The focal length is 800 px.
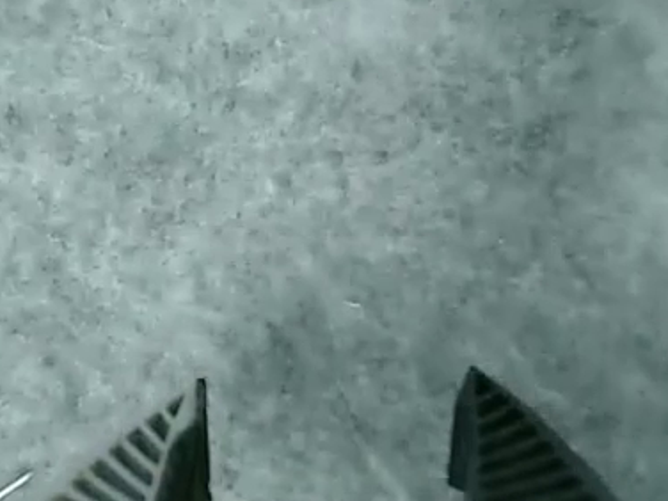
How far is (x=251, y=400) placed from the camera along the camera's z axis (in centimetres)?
15.6

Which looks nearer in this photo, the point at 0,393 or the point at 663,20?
the point at 0,393

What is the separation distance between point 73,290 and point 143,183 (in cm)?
2.5

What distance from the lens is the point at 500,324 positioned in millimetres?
164

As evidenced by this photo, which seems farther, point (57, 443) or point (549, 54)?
point (549, 54)

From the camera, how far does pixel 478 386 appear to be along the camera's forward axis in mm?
125

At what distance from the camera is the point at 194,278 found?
6.17 inches

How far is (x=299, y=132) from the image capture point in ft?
0.53

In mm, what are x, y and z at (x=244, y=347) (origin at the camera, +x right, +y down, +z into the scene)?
(-18, 19, 157)

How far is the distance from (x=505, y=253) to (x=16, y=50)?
106mm

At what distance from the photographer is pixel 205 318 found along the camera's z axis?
0.513ft

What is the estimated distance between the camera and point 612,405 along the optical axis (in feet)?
0.54

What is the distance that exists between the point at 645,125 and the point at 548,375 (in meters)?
0.06

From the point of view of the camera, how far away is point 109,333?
6.06 inches

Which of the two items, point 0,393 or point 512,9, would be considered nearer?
point 0,393

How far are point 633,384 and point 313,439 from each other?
0.07 meters

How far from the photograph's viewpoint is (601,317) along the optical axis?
0.17 metres

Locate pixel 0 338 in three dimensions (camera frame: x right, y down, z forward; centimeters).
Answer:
(-6.4, 1.7, 15.1)

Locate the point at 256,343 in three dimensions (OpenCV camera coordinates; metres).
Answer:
(-0.015, 0.018, 0.157)

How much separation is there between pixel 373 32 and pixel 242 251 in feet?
0.17

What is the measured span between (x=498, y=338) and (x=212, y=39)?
8.4 centimetres
